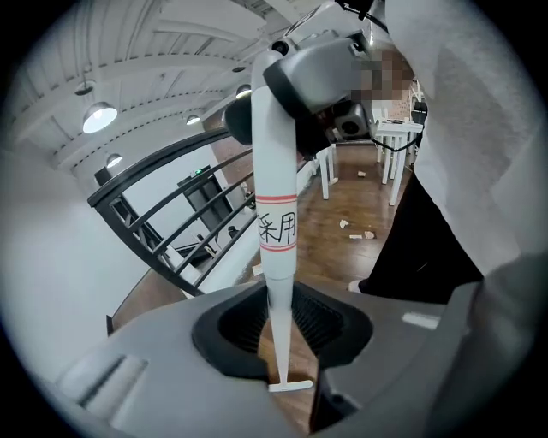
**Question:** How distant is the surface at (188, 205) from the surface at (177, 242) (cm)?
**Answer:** 182.4 cm

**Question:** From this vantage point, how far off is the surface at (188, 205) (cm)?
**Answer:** 532.6 cm

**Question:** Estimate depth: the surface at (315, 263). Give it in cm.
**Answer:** 89.7 cm

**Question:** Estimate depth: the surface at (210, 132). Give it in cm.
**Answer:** 66.6 cm

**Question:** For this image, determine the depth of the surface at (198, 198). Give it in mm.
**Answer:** 5945 mm

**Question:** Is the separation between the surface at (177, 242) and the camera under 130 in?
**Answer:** nope

